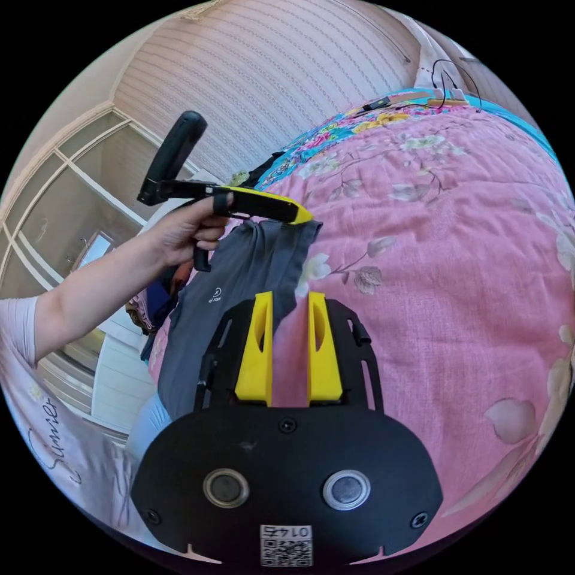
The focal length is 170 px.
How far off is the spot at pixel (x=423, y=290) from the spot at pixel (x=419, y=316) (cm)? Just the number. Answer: 1.9
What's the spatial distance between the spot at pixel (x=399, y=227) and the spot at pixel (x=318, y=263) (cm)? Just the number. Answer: 9.1
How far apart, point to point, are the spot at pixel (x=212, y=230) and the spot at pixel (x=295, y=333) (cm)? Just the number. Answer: 15.5
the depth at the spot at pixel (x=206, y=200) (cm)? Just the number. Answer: 15.2
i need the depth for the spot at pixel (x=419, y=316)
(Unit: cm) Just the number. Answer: 8.8
